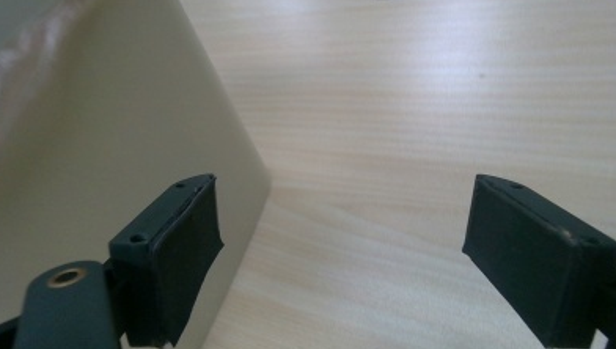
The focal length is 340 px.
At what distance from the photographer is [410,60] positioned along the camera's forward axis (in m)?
0.260

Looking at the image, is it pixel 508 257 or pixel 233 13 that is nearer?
pixel 508 257

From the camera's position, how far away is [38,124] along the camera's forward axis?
95 mm

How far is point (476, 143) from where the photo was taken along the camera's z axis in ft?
0.647

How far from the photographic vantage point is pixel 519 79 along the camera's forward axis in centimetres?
21.8

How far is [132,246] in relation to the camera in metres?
0.064

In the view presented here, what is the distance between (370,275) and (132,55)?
0.139 metres

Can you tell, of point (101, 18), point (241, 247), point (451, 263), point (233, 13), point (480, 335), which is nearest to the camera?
point (101, 18)

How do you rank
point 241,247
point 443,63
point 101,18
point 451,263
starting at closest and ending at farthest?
1. point 101,18
2. point 451,263
3. point 241,247
4. point 443,63

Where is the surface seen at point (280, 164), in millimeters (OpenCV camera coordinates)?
(-19, -7, 233)

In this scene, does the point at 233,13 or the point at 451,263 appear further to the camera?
the point at 233,13

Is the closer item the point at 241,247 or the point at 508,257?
the point at 508,257

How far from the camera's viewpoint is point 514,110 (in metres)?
0.203

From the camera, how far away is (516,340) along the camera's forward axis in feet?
0.445

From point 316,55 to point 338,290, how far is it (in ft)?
0.691

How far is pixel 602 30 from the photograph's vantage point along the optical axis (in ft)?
0.728

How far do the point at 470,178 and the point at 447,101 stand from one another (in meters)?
0.064

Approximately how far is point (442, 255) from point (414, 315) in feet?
0.105

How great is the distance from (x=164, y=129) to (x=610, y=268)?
0.463 feet

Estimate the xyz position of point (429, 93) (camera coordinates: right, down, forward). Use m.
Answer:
(0.084, -0.056, 0.233)

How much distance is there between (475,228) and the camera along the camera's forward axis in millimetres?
95

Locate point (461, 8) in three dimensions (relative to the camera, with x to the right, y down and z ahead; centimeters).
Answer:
(12.9, -14.0, 28.3)

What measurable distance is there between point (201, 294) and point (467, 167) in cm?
15.7
